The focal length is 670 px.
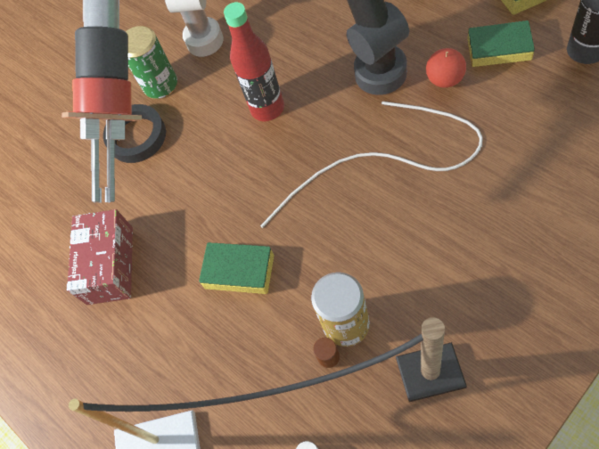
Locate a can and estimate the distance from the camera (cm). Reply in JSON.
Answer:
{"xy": [150, 63], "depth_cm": 110.9}

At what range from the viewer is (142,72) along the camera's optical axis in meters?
1.122

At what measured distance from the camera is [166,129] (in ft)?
3.803

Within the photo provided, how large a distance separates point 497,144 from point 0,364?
83.6 centimetres

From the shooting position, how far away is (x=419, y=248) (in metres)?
0.989

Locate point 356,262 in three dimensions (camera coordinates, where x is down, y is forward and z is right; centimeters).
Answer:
(5.6, 99.5, 8.5)

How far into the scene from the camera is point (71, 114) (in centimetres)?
74.9

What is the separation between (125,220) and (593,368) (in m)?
0.702

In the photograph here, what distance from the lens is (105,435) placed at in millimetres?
940

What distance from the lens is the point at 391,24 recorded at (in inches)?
39.92

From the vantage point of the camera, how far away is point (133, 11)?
129.9 centimetres

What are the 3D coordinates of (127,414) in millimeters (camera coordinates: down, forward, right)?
(272, 948, -245)

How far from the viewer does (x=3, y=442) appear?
1.701 metres

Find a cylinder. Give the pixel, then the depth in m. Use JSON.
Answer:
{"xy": [326, 352], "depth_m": 0.898}

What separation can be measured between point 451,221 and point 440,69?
0.246 meters

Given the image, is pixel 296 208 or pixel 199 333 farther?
pixel 296 208

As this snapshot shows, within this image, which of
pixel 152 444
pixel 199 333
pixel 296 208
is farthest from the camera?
pixel 296 208

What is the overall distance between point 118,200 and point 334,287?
0.448 metres

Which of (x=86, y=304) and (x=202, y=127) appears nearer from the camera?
(x=86, y=304)

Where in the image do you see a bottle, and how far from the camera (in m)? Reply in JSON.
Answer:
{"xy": [253, 67], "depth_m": 1.008}
